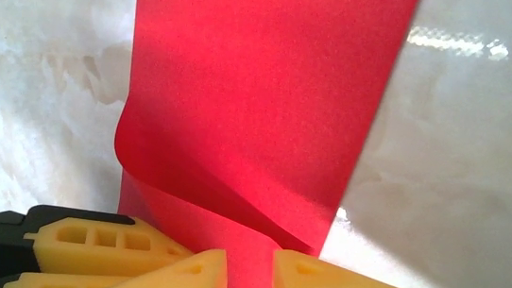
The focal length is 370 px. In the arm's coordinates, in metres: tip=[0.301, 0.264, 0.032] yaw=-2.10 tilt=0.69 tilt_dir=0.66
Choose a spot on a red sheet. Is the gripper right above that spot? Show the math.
Red sheet: at (277, 2)
Spot straight below the gripper: (301, 228)
Offset right in the image ≈ -0.007 m
Offset up in the image ≈ 0.066 m
Image right, in the arm's axes = (cos(yaw), sin(yaw)) = (cos(-2.10), sin(-2.10)) = (-0.505, -0.863)
Image up, in the arm's axes = (-sin(yaw), cos(yaw)) = (0.863, -0.505)
Move = offset right × image right + offset up × image up = -0.007 × (-0.505, -0.863) + 0.066 × (0.863, -0.505) = (0.060, -0.027) m
Goal = tip + move = (0.301, 0.264) + (0.060, -0.027) = (0.361, 0.237) m
Length of the move = √(0.060² + (-0.027)²) = 0.066 m
Lined up (within 0.02 m)? 0.066 ≥ 0.02, so no
